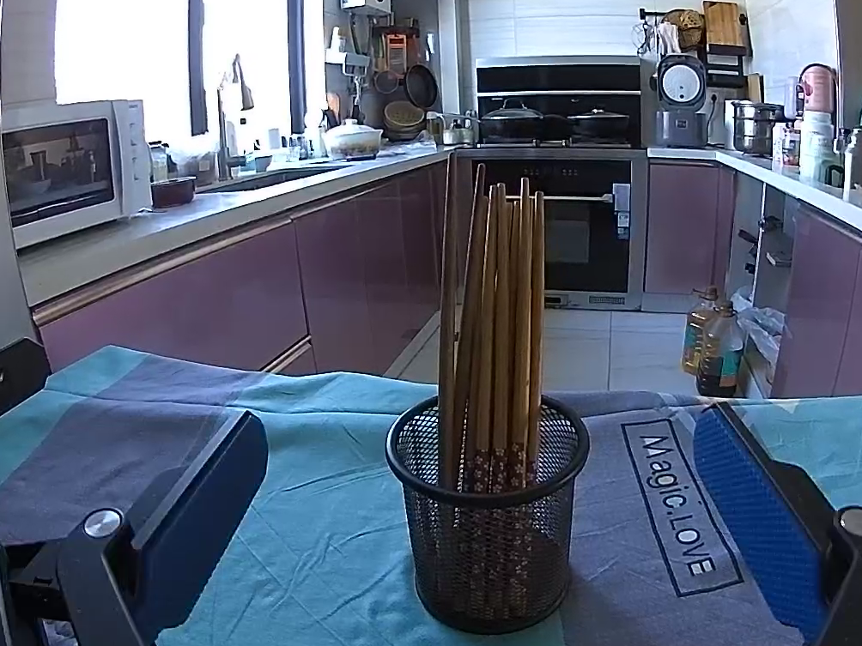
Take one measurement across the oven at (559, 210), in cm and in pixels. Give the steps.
Actual size ≈ 74.7 cm
Edges: (559, 147), (559, 306)
Apparent size = 306 - 147 = 159 px
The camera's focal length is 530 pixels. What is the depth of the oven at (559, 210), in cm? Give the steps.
Distance from the camera = focal length × actual size / apparent size = 530 × 74.7 / 159 = 249.0 cm
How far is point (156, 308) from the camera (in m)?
0.769
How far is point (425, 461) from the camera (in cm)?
24.6
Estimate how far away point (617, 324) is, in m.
2.309
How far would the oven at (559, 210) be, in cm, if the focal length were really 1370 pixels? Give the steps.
Distance from the camera = focal length × actual size / apparent size = 1370 × 74.7 / 159 = 643.6 cm
